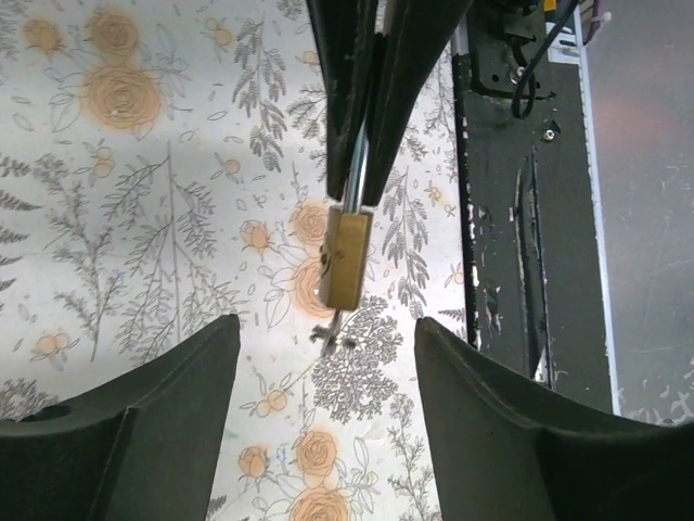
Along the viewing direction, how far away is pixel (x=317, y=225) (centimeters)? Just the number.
31.4
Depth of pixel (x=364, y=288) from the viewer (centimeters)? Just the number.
31.9
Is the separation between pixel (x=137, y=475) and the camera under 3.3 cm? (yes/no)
no
